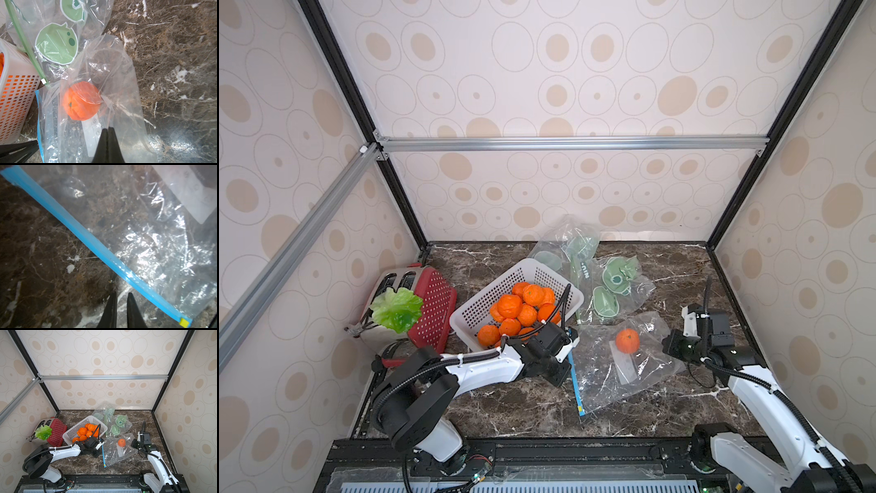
To land the fingertips on the yellow slider located at [183, 322], translate the gripper 94mm right, 70mm down and 11mm forward.
The side-to-side move that centers the gripper on the blue zip strip located at [82, 232] is 45mm left.
The along-axis distance from the fingertips to the blue zip strip located at [82, 232] works out to 38mm.
Viewed through the wrist-mounted camera, the blue zip strip located at [82, 232] is displaced vertically from the gripper's boresight by 53mm up.
